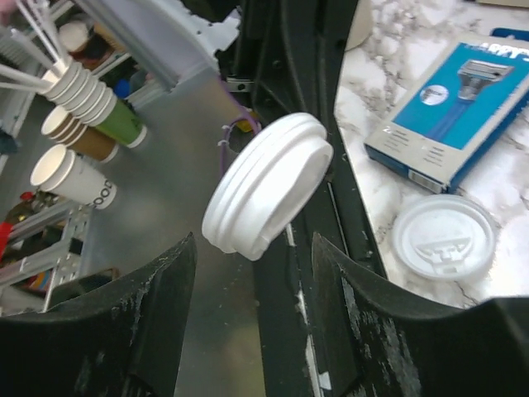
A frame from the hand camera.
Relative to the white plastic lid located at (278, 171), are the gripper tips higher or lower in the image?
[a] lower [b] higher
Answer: [a]
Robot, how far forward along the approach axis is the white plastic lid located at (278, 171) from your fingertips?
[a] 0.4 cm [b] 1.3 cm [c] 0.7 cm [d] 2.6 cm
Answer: [d]
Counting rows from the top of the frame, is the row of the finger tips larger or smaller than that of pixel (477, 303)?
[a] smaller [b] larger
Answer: [a]
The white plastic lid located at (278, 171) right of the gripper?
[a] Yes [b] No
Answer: [a]
